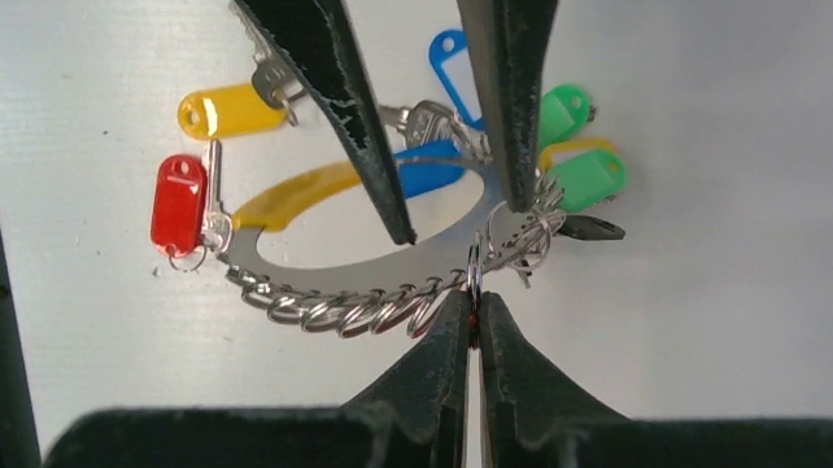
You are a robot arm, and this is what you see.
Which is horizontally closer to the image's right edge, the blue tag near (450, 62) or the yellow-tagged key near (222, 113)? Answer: the blue tag
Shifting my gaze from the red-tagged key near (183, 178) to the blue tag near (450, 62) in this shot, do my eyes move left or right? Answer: right
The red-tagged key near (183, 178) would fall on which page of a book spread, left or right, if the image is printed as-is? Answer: left
